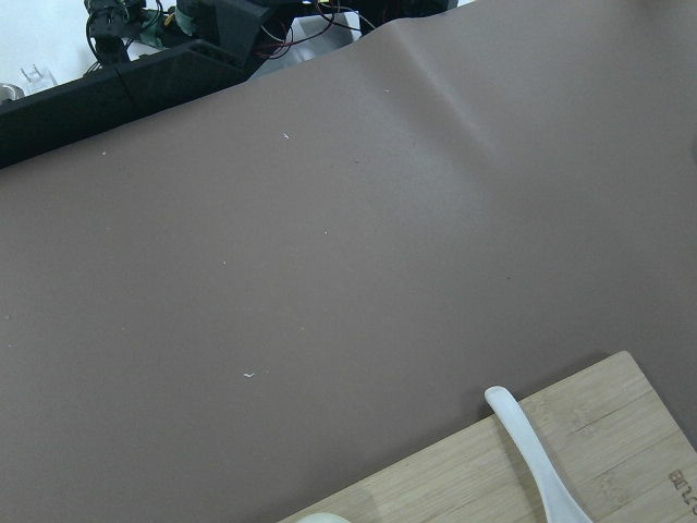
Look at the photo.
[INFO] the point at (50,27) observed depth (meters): 0.640
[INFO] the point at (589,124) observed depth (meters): 0.486
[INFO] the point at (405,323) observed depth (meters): 0.398
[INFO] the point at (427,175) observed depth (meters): 0.455
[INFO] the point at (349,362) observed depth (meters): 0.384
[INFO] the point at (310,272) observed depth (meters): 0.413
